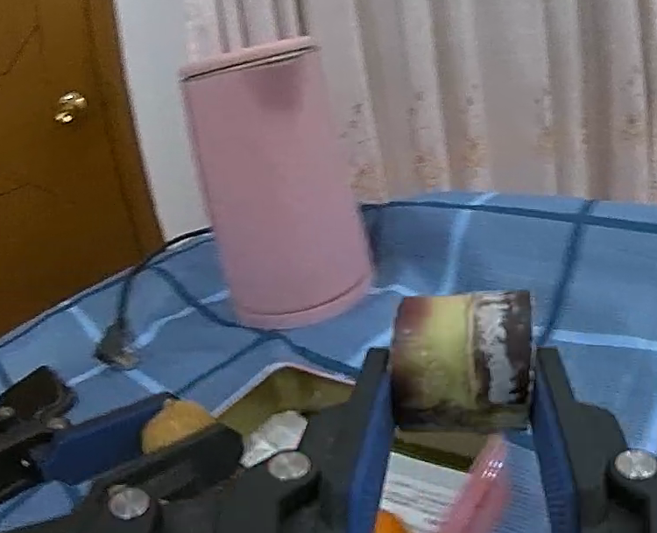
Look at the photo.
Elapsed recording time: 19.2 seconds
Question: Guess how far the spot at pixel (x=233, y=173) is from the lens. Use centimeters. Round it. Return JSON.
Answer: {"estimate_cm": 42}

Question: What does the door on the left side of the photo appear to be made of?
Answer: The door appears to be made of wood.

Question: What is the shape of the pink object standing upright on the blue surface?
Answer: The pink object is cylindrical.

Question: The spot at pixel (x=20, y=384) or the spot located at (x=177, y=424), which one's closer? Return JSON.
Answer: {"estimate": "spot located at (x=177, y=424)"}

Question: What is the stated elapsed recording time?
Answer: 19.2 seconds

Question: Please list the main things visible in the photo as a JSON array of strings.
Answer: ["pink cylindrical container", "brown door with a knob", "curtain", "blue patterned cloth", "dark cable", "black and blue gripper jaws", "worn cylindrical object held in the jaws", "open box with items inside"]

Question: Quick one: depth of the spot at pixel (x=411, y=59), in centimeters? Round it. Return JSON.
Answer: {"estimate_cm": 105}

